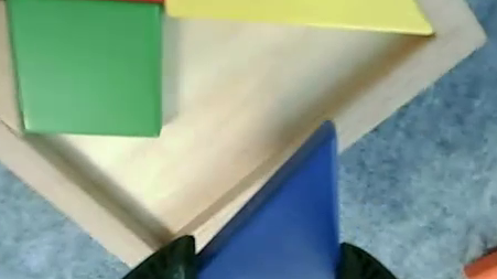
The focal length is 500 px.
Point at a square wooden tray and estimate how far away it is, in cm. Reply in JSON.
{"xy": [251, 87], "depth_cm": 14.0}
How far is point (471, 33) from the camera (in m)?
0.135
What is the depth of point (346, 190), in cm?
16.0
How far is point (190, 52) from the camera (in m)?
0.134
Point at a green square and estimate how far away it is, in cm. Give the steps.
Pixel: (87, 54)
Edges: (15, 62), (160, 67)
Size in pixels = sqrt((160 - 15)^2 + (67 - 62)^2) = 145 px
Actual size ≈ 3.5 cm
Depth = focal length * actual size / size in pixels = 500 * 3.5 / 145 = 12.1 cm
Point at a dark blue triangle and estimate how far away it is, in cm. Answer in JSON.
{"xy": [271, 263], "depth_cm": 11.4}
